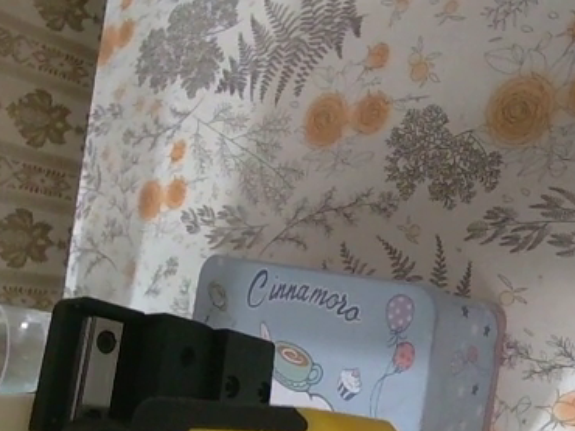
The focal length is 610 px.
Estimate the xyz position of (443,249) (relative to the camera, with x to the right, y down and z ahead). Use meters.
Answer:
(0.091, 0.020, 0.348)

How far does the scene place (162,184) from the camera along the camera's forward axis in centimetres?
57.2

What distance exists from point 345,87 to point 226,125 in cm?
12.9

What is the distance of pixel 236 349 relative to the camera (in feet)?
0.583

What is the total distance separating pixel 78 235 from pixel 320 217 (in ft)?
1.147

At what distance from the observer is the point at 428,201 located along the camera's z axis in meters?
0.362

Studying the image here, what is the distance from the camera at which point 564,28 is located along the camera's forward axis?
322 mm

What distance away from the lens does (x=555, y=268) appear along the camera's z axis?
299 millimetres

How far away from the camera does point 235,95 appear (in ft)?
1.703

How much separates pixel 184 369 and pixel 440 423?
0.148m

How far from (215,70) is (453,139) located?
0.847 ft

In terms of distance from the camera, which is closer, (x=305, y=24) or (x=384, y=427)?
(x=384, y=427)

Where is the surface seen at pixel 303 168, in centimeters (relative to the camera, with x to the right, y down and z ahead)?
(1.3, -3.3, 44.5)

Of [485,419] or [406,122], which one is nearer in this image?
[485,419]

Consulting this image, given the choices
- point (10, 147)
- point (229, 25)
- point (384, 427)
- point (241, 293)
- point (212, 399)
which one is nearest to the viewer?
point (384, 427)

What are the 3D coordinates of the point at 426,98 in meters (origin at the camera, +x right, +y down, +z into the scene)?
(0.087, -0.072, 0.378)

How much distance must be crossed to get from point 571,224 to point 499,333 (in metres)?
0.067

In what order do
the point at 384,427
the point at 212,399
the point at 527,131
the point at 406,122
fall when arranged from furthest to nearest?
the point at 406,122 → the point at 527,131 → the point at 212,399 → the point at 384,427

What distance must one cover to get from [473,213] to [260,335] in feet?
0.453

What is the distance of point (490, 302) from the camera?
30.8 centimetres

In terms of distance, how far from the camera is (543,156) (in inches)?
12.45

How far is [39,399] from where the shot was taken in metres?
0.154

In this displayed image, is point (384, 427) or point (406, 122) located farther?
point (406, 122)
